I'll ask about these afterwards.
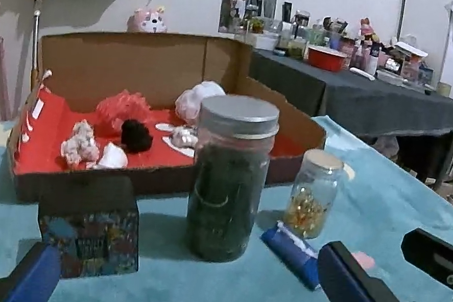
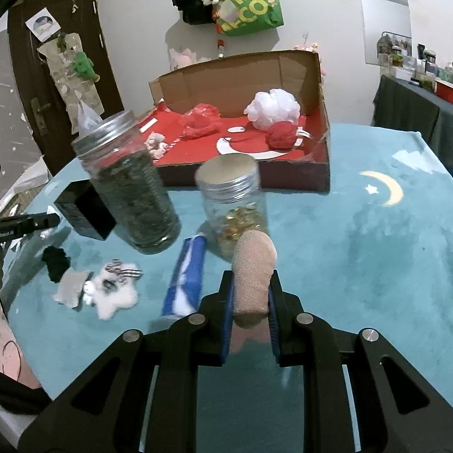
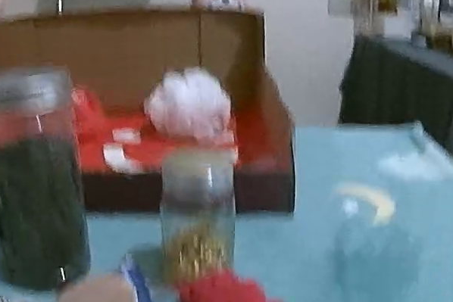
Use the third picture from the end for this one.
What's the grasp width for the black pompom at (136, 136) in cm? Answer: 4.1 cm
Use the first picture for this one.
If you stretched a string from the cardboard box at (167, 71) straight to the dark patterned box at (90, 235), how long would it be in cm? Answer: 38.3 cm
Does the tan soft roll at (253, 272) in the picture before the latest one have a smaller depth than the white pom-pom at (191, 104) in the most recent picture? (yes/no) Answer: yes
